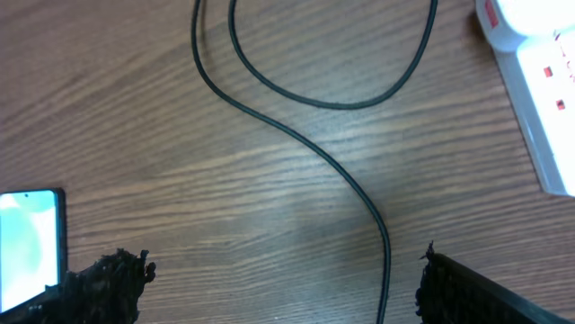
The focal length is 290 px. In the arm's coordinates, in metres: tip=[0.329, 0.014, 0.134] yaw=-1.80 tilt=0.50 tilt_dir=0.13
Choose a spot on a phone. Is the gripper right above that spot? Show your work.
Phone: at (32, 216)
Where the gripper would land: (318, 210)
Error right in the picture ~ -0.283 m
Error up in the picture ~ -0.017 m
Picture right, in the arm's axes = (cos(yaw), sin(yaw)) = (cos(-1.80), sin(-1.80)) = (-0.227, -0.974)
Picture up, in the arm's axes = (-sin(yaw), cos(yaw)) = (0.974, -0.227)
Move = error right * picture right + error up * picture up = -0.283 * (-0.227, -0.974) + (-0.017) * (0.974, -0.227) = (0.048, 0.280) m
New position = tip + move = (0.329, 0.014) + (0.048, 0.280) = (0.377, 0.294) m
Distance to move = sqrt(0.048**2 + 0.280**2) = 0.284 m
Lined up (within 0.02 m)? 0.284 >= 0.02, so no
